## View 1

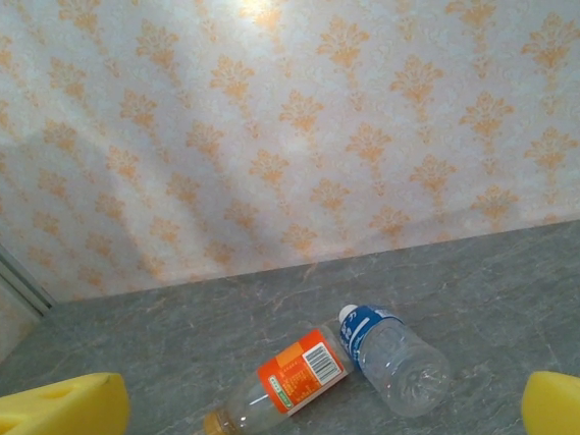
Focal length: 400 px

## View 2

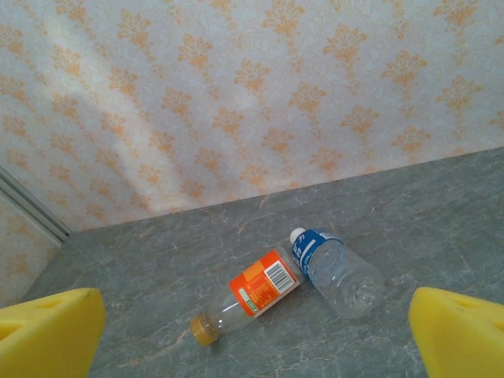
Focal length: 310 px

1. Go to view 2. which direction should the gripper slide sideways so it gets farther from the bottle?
Left.
